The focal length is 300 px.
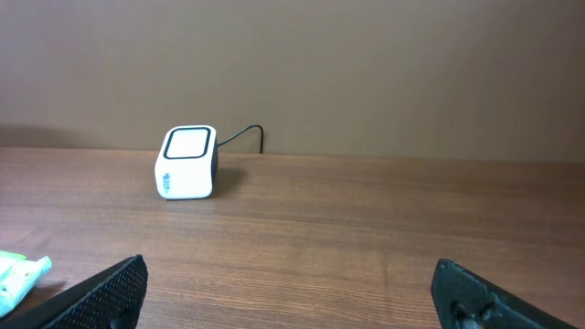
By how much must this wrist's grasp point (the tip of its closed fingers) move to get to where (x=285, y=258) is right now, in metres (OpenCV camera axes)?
(-0.005, 0.080, 0.265)

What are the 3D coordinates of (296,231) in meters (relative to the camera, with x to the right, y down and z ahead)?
(0.010, 0.093, 0.406)

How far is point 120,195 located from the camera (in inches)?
19.80

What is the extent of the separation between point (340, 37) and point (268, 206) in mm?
324

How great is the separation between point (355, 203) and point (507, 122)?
35.5 cm

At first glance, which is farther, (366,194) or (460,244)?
(366,194)

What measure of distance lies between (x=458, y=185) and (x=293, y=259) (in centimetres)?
32.7

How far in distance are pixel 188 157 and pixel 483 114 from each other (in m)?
0.541

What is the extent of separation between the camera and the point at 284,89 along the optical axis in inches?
22.84

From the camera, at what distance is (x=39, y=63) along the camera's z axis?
2.030 ft

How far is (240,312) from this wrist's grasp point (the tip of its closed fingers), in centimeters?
23.4

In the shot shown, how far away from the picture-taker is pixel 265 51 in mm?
553

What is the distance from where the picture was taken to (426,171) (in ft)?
1.816

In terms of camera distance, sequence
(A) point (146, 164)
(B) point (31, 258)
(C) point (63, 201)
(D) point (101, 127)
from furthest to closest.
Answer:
(D) point (101, 127)
(A) point (146, 164)
(C) point (63, 201)
(B) point (31, 258)

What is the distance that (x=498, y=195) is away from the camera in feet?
1.564

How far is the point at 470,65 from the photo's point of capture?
52.1 centimetres

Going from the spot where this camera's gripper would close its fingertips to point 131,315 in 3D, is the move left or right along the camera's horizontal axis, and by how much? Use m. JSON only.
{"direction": "left", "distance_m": 0.046}

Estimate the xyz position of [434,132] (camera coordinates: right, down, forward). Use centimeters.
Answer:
(28.6, -6.3, 58.3)

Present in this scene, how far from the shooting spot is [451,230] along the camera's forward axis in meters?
0.399

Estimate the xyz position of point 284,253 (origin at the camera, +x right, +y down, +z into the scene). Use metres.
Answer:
(-0.006, 0.111, 0.368)

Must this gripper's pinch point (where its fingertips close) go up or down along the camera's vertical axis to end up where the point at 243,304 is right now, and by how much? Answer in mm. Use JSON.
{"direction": "down", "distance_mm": 109}

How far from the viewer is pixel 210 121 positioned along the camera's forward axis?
2.068 ft

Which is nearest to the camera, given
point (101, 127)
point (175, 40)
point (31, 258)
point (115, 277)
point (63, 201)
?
point (115, 277)

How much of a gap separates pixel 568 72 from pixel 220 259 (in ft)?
2.114

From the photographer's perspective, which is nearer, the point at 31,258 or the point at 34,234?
the point at 31,258

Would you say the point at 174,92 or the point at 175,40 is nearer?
the point at 175,40

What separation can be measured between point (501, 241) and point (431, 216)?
8.7 centimetres
